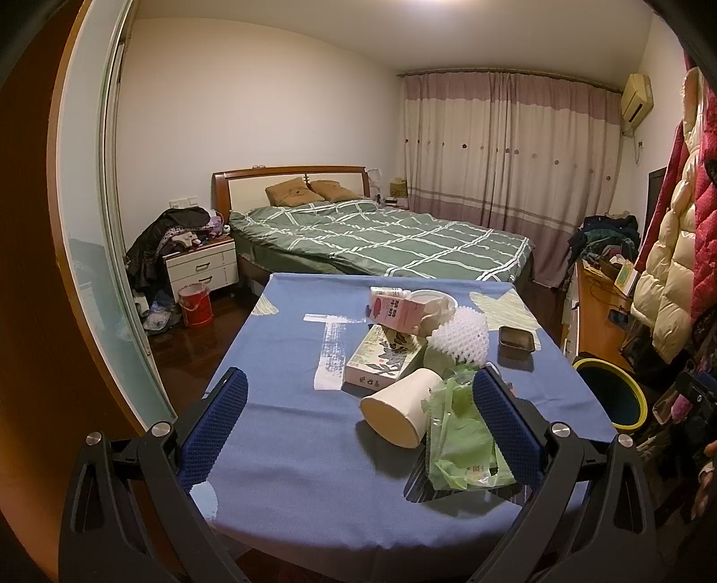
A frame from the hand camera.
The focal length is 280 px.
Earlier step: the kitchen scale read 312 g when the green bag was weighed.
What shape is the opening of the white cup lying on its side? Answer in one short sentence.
The opening of the cup is round.
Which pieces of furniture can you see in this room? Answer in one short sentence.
There is a bed, a white bedside cabinet, a cloth-covered table and a wooden desk.
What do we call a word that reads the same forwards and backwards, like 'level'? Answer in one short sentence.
A word like that is called a palindrome.
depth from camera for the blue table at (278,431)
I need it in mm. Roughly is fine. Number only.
288
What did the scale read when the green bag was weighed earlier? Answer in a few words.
It read 312 g.
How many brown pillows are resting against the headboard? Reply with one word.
Two
